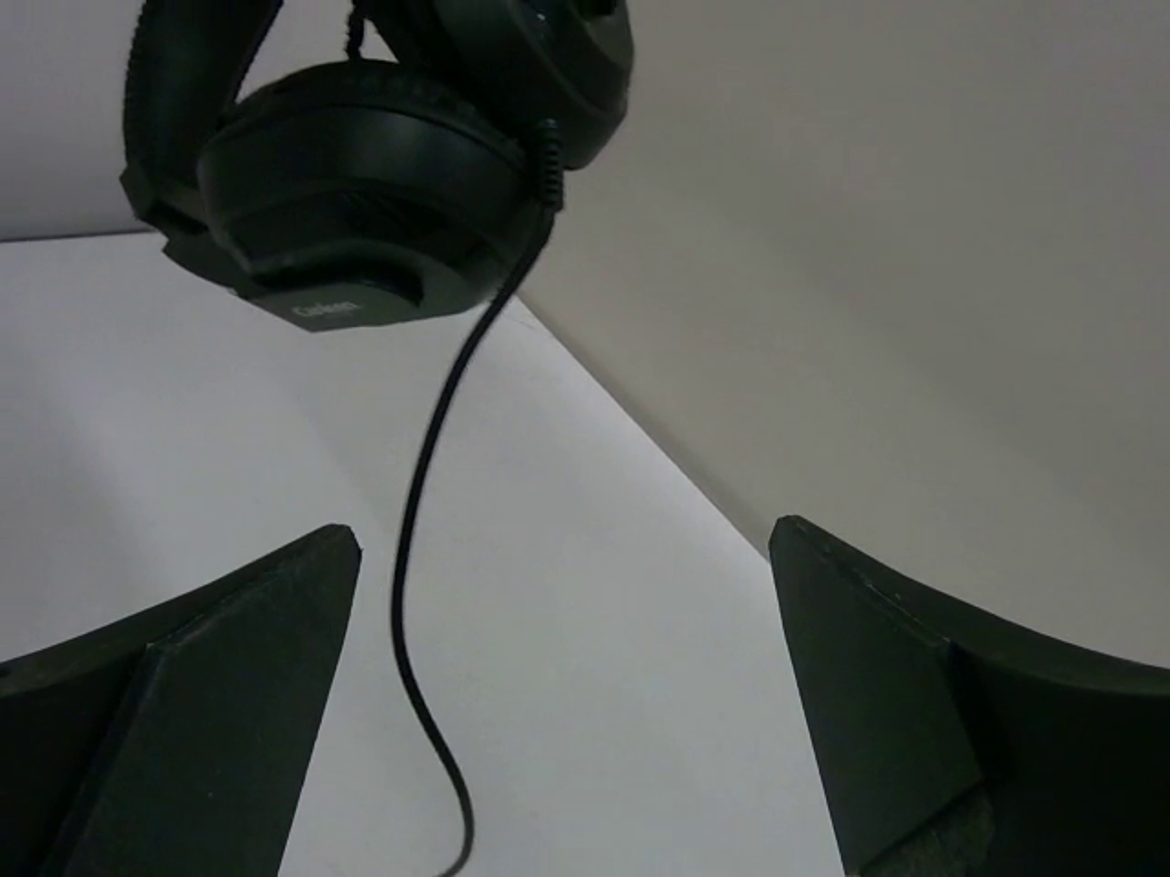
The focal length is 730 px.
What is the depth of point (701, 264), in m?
0.661
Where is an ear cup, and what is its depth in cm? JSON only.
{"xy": [359, 187], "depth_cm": 15.5}
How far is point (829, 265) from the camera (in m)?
0.578
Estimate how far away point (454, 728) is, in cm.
45.8
